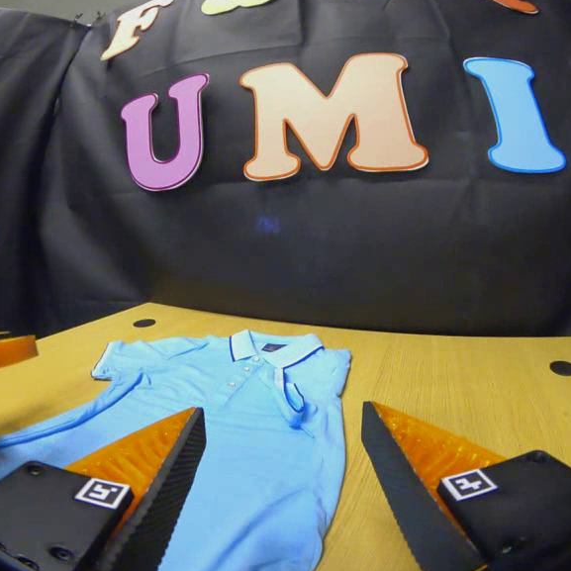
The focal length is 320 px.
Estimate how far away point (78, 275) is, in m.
0.85
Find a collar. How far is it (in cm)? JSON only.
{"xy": [305, 344], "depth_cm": 54.6}
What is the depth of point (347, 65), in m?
0.50
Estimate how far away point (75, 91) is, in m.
0.72
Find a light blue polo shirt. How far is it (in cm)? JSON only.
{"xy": [261, 379], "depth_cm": 44.6}
